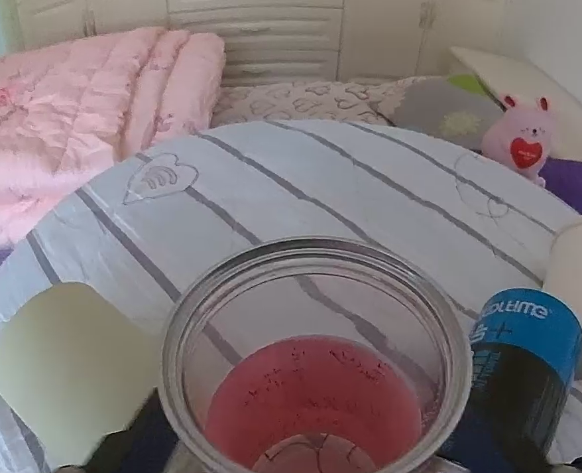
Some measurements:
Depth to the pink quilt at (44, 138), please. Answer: 73.0 cm
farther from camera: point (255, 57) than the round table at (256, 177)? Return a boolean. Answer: true
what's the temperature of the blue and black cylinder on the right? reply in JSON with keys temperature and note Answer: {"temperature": null, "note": "can't tell temperature from a photo"}
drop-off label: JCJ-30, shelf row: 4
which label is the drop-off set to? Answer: The drop-off label is JCJ-30.
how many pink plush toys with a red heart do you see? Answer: There is one pink plush toy with a red heart.
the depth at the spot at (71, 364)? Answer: 13.9 cm
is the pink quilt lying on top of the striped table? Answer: No, the pink quilt is behind the table, at the back left.
